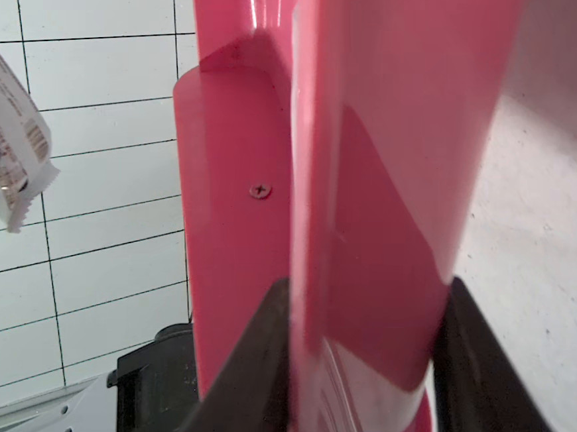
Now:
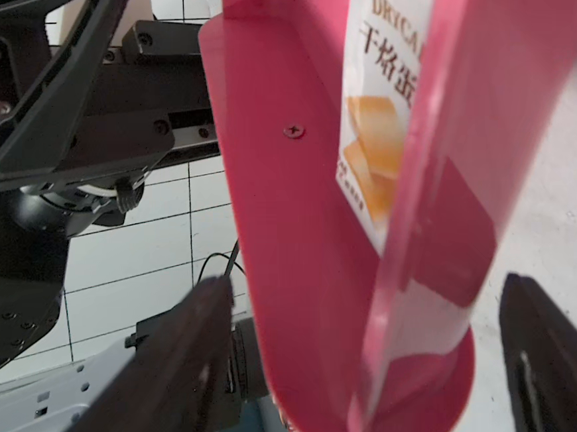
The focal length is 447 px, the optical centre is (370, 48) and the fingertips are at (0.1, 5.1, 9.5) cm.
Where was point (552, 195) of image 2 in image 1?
[530, 208]
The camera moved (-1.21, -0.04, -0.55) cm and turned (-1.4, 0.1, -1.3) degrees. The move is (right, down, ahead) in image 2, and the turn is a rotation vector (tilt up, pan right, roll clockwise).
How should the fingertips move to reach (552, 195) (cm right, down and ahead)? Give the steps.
In image 1: (530, 208)
Lens distortion: small
Corrected for the turn = (530, 208) rotated by (1.4, -0.1, 1.3) degrees = (524, 199)
Parallax in x = 524 - 552 = -28 px
Pixels from centre = 524 - 370 = 154 px
Depth = (focal length * move right - pixels from centre * move ahead) / parallax = (447 * (-1.21) - 154 * (-0.55)) / (-28) = (-540.87 - (-84.7)) / (-28) = -456.17 / (-28) = 16.3 cm
Right of the camera: about 6.7 cm
Down from the camera: about 5.0 cm
From the fingertips = (right, down, depth) - fingertips = (6.7, 5.0, 16.3) - (0.1, 5.1, 9.5) = (6.6, -0.1, 6.8) cm
Is that point where the fingertips would close? no
